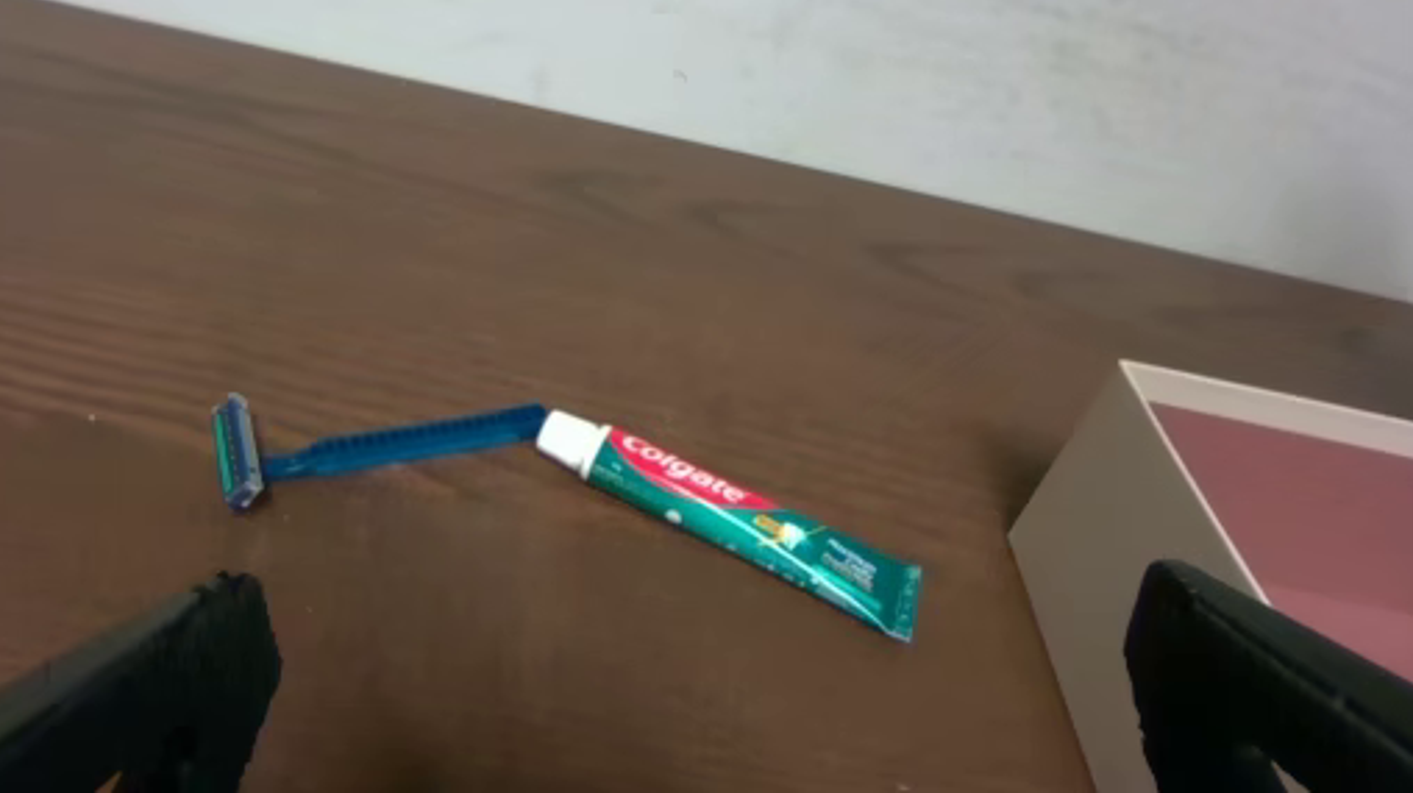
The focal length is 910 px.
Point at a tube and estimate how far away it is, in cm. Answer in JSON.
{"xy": [780, 541], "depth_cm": 31.3}
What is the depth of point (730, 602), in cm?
30.5
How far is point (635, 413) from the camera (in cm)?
37.5
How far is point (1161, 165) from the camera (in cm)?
62.5
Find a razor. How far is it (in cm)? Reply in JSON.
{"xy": [385, 446], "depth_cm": 32.3}
